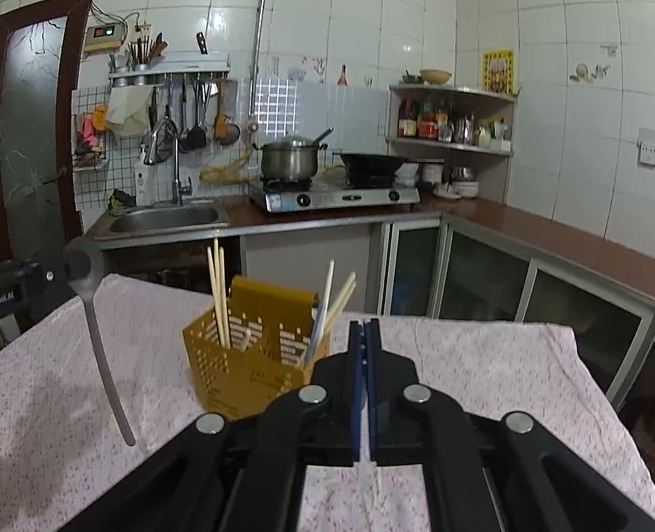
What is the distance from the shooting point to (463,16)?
5.387ft

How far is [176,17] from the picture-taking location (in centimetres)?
114.3

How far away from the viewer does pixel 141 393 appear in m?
0.39

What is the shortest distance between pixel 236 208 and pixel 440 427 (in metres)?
1.38

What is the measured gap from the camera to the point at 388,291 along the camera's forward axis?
1.50 metres

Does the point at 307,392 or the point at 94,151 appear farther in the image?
the point at 94,151

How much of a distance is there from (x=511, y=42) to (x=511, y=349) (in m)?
1.85

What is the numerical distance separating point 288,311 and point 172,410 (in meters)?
0.22

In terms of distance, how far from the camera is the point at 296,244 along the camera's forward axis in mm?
1277

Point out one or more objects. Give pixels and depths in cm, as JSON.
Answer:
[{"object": "yellow caddy", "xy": [248, 373], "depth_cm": 32.6}, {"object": "chopsticks", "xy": [218, 298], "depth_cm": 39.6}, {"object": "bench", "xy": [495, 373], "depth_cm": 45.4}]

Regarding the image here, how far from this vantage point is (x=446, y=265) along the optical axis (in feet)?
4.99

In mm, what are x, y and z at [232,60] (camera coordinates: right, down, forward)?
(-494, -986, 1351)

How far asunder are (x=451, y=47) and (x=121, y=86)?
2019mm

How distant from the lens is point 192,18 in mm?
1176

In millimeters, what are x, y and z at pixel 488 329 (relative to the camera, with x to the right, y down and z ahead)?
(303, 126, 571)

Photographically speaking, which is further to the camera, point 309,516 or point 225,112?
point 225,112

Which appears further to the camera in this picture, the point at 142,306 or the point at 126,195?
the point at 126,195

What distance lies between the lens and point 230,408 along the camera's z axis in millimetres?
364
